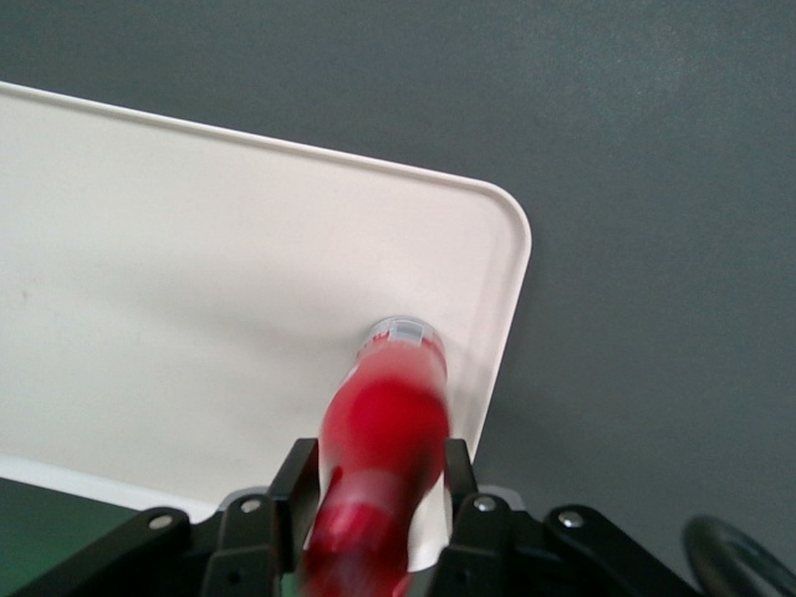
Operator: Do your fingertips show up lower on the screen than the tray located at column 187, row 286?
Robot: Yes.
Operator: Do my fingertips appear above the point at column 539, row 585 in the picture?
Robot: Yes.
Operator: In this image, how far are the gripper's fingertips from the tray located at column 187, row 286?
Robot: Around 18.7 centimetres to the tray located at column 187, row 286.
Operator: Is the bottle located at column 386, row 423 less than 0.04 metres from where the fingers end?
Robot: yes
